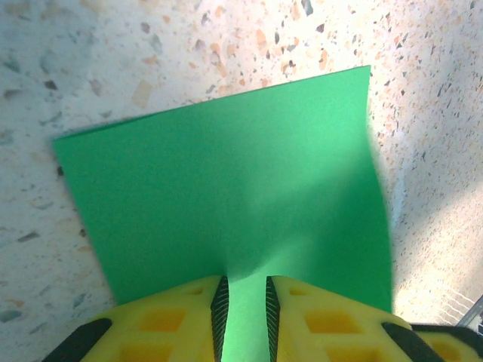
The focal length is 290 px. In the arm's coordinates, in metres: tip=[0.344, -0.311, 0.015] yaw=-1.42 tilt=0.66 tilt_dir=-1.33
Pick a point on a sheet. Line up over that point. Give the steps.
Sheet: at (227, 181)
Spot straight below the gripper: (238, 281)
Gap right in the image ≈ -0.003 m
Gap up in the image ≈ 0.037 m
Image right, in the arm's axes = (cos(yaw), sin(yaw)) = (cos(-1.42), sin(-1.42)) = (0.150, -0.989)
Image up, in the arm's axes = (-sin(yaw), cos(yaw)) = (0.989, 0.150)
Move = gap right × image right + gap up × image up = -0.003 × (0.150, -0.989) + 0.037 × (0.989, 0.150) = (0.036, 0.009) m
Target = tip + move = (0.344, -0.311) + (0.036, 0.009) = (0.380, -0.302) m
Distance to move = √(0.036² + 0.009²) = 0.037 m
Lined up already (within 0.02 m)? 0.037 ≥ 0.02, so no
